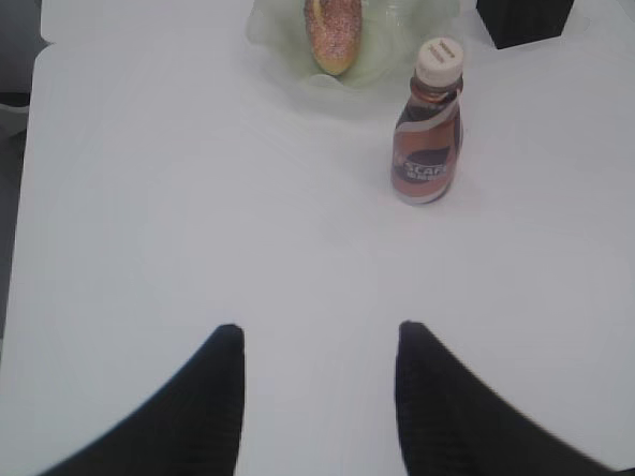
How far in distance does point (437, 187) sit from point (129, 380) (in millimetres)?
308

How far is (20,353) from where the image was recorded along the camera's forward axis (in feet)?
1.513

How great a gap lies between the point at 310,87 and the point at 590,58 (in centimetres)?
29.6

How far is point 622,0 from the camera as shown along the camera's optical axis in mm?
590

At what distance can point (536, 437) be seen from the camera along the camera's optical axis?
7.6cm

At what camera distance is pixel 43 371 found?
1.483ft

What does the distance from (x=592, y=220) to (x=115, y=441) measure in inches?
19.03

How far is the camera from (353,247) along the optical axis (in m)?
0.480

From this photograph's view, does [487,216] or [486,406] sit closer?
[486,406]

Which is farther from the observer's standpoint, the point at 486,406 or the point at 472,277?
the point at 472,277

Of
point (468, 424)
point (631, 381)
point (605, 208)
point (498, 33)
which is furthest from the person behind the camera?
point (498, 33)

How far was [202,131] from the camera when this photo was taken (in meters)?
0.558

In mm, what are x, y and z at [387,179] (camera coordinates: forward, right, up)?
(510, 68, 57)

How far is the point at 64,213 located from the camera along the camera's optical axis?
1.720 feet

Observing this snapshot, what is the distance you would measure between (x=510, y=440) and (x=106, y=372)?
0.432m

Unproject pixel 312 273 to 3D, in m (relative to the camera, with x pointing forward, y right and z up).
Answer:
(0.471, -0.004, -0.032)

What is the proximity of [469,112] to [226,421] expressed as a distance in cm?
49.7

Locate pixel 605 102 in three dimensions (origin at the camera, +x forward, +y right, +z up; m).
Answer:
(0.529, 0.286, 0.135)

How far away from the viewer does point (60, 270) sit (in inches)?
19.46

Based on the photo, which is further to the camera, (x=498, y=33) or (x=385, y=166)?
(x=498, y=33)

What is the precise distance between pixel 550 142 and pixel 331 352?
0.963 ft

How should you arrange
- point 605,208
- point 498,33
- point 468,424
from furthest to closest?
1. point 498,33
2. point 605,208
3. point 468,424

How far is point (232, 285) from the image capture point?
0.472 meters
